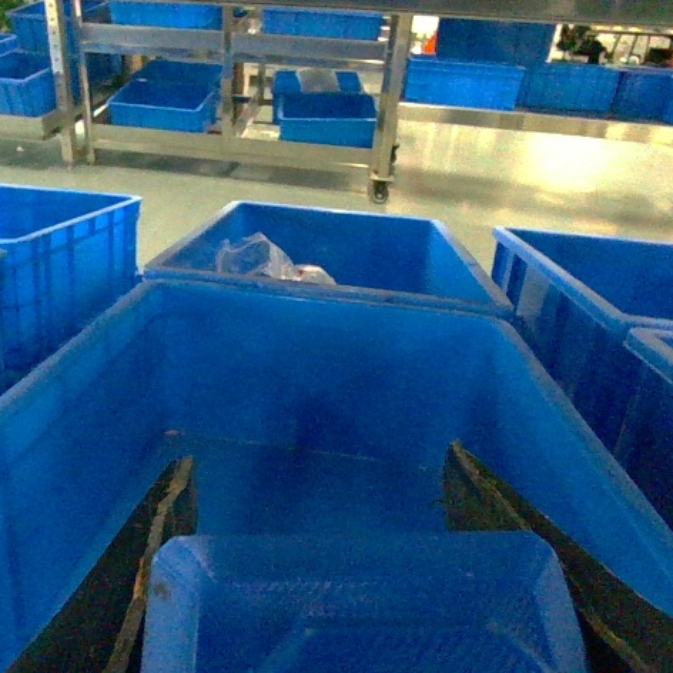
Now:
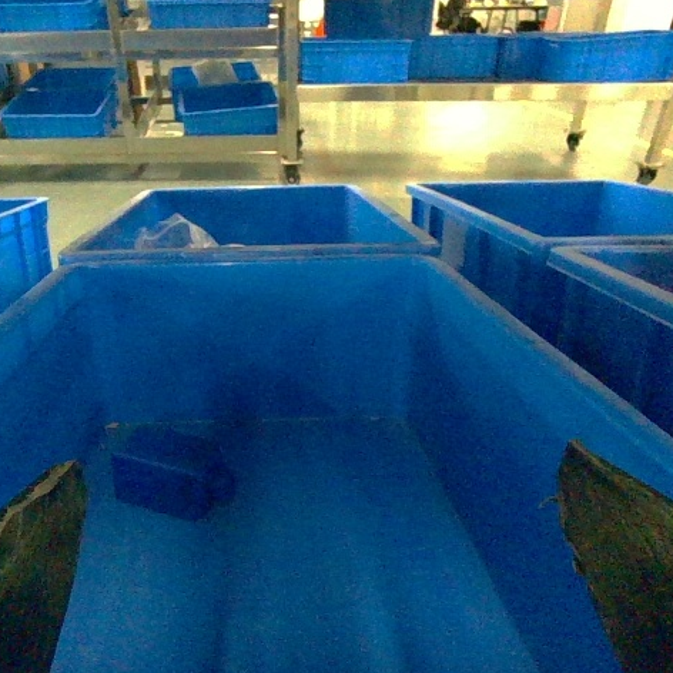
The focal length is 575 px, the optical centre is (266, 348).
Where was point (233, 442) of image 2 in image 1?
[281, 469]
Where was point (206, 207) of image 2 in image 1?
[288, 225]
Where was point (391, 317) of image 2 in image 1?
[454, 373]
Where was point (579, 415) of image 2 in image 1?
[620, 527]
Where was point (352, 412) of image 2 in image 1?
[402, 458]
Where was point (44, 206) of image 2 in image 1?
[138, 204]
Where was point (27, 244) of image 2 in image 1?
[117, 240]
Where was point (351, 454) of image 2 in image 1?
[394, 500]
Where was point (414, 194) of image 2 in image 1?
[499, 239]
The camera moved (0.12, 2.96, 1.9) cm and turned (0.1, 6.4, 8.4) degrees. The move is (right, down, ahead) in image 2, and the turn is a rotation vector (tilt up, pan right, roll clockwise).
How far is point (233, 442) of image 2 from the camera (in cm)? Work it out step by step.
Same point in image 1: (281, 469)
Lens distortion: small
Corrected for the turn = (281, 469) rotated by (-0.1, -6.4, -8.4) degrees = (235, 471)
Shift in y = 471 - 442 = 29 px
Pixels from centre = 471 - 348 = 123 px
Depth = (focal length · move down - pixels from centre · move ahead) / shift = (575 · 2.96 - 123 · 1.9) / 29 = (1702 - 233.7) / 29 = 1468.3 / 29 = 50.6 cm
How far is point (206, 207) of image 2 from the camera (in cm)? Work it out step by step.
Same point in image 1: (288, 225)
Lens distortion: small
Corrected for the turn = (288, 225) rotated by (-0.1, -6.4, -8.4) degrees = (206, 228)
Shift in y = 228 - 207 = 21 px
Pixels from centre = 228 - 348 = -120 px
Depth = (focal length · move down - pixels from centre · move ahead) / shift = (575 · 2.96 - (-120) · 1.9) / 21 = (1702 - (-228)) / 21 = 1930 / 21 = 91.9 cm
